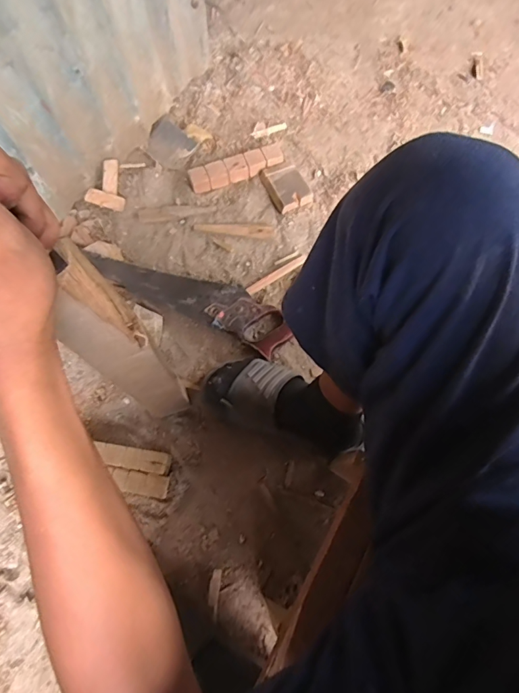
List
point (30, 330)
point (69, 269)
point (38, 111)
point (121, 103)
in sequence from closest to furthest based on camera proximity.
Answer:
point (30, 330) < point (69, 269) < point (38, 111) < point (121, 103)

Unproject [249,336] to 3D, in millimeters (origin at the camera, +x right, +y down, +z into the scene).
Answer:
(-18, -17, 729)

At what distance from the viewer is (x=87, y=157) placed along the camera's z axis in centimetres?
74.9

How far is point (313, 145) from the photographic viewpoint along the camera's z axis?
0.888m

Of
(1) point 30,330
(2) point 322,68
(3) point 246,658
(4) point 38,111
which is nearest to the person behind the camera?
(1) point 30,330

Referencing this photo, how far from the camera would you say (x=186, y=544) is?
0.607 meters

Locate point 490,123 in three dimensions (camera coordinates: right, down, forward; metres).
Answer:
(0.500, -0.482, 0.914)

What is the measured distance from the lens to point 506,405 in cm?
29.1

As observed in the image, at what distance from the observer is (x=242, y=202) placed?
823mm

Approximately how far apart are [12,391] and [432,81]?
111.8 cm

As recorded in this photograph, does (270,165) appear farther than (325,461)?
Yes

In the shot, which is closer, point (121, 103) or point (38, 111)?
point (38, 111)

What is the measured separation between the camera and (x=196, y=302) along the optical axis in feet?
2.355

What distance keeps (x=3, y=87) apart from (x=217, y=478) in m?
0.637

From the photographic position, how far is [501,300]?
9.87 inches

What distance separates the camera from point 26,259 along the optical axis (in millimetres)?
181

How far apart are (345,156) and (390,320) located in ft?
2.313

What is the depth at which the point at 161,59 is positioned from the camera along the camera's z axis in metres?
0.788

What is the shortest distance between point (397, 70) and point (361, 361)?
0.898 m

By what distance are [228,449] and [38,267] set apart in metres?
0.511

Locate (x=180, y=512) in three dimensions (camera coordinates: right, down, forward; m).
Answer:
(-0.116, 0.244, 0.619)

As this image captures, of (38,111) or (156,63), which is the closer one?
(38,111)

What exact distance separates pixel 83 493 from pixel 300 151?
828 millimetres
